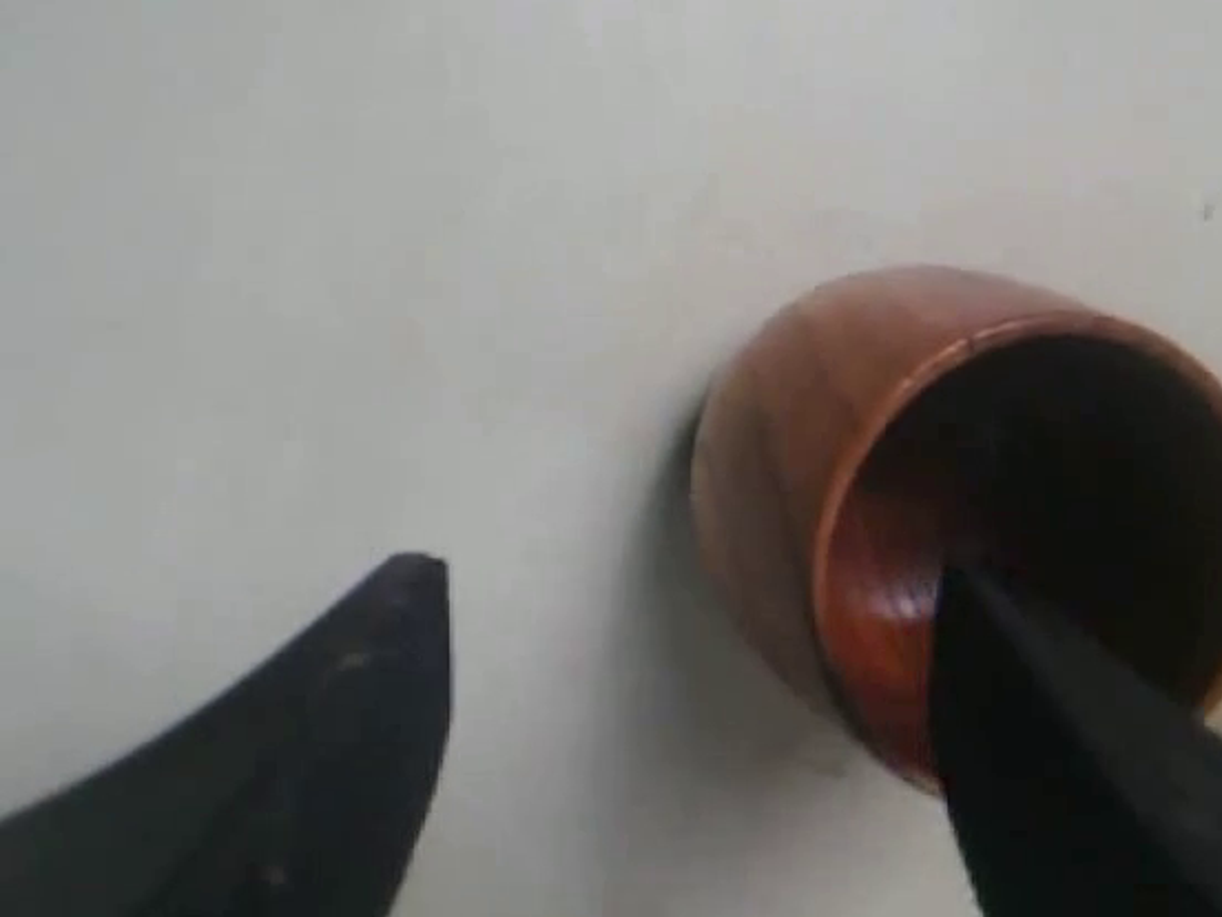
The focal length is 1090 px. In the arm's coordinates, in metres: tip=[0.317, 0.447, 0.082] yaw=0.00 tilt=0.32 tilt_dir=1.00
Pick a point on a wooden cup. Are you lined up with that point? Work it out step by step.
Wooden cup: pixel (922, 419)
Where the gripper would land: (610, 468)
Gap right in the image: about 0.056 m
Gap up in the image: about 0.012 m
Image right, in the arm's axes = (cos(yaw), sin(yaw)) = (cos(0.00), sin(0.00)) = (1.000, 0.000)
Image up, in the arm's axes = (-sin(yaw), cos(yaw)) = (0.000, 1.000)
Move = gap right * image right + gap up * image up = 0.056 * (1.000, 0.000) + 0.012 * (0.000, 1.000) = (0.056, 0.012) m
Goal = tip + move = (0.317, 0.447) + (0.056, 0.012) = (0.373, 0.459) m
Distance to move = sqrt(0.056^2 + 0.012^2) = 0.057 m
Lined up (within 0.02 m)? 0.057 >= 0.02, so no
